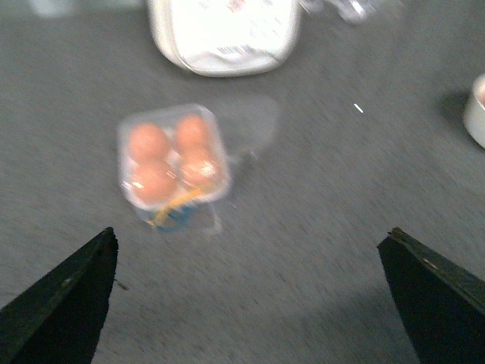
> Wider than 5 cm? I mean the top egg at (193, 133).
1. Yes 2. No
2.
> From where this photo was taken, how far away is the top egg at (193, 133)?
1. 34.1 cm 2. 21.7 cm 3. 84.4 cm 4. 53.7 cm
1.
